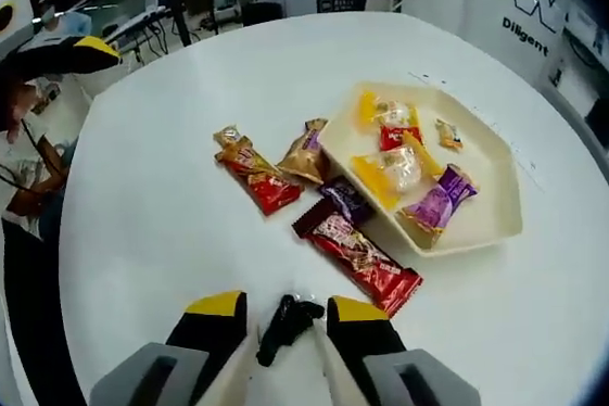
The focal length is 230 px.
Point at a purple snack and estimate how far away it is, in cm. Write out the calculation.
Pixel: (349, 200)
Opposite edges: (329, 181), (367, 220)
Size in the image = sqrt((367 - 329)**2 + (220 - 181)**2) = 54 px
Physical size ~ 4.3 cm
Distance = focal length * physical size / size in the image = 230 * 4.3 / 54 = 18.3 cm
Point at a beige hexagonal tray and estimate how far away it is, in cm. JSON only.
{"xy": [479, 154], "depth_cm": 18.8}
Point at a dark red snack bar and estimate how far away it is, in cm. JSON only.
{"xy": [390, 283], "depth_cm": 12.7}
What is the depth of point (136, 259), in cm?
16.3
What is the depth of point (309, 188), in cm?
18.9
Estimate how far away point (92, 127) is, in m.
0.317
